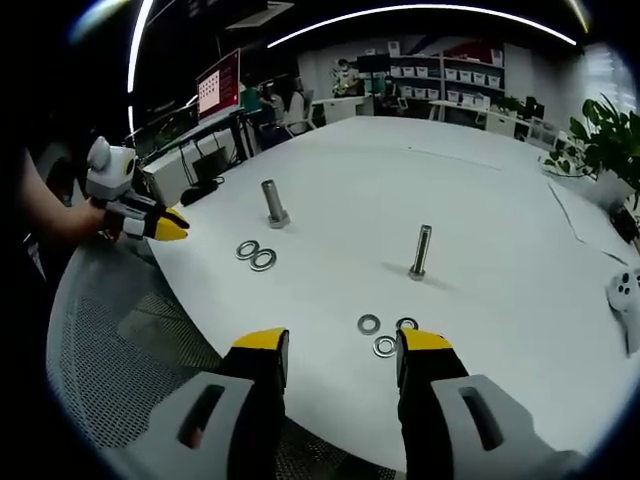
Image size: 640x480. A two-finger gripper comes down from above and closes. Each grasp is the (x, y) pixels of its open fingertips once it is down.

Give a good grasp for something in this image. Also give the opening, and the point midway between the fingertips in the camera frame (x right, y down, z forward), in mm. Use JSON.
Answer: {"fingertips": [[399, 244], [443, 263]], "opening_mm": 46, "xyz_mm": [80, 13, 181]}

